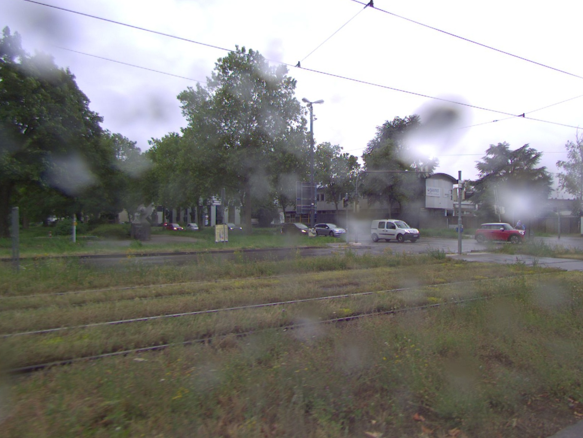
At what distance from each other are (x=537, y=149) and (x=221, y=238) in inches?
3130

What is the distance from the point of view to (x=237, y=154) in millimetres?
35214

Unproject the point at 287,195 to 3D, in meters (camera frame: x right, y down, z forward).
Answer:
(-0.76, -4.62, 74.96)

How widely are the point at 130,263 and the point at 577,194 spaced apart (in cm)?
5674

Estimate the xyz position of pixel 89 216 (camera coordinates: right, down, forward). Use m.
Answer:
(-27.92, -0.25, 53.58)

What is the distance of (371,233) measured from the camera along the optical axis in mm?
30568

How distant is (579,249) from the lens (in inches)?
645

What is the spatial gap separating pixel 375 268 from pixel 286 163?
2359 centimetres

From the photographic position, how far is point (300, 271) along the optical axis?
10087mm

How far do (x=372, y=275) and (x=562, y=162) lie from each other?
177ft

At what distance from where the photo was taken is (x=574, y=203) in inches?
1858

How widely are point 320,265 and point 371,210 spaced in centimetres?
5927

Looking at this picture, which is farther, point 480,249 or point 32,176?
point 32,176

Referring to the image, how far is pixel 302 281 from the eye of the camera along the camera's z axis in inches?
325

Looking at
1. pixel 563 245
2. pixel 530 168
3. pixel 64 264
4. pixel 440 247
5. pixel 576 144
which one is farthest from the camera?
pixel 530 168

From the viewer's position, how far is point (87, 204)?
153ft

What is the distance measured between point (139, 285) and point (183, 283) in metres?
0.93

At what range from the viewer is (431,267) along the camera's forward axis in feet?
32.7

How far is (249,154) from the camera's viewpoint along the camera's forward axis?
36.2 m

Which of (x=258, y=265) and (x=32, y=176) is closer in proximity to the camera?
(x=258, y=265)

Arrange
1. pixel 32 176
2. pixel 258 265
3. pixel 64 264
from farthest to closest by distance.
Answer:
pixel 32 176 > pixel 258 265 > pixel 64 264

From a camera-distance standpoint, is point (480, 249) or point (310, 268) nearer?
point (310, 268)

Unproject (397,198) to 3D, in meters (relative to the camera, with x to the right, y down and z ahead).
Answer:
(17.40, -3.24, 59.30)
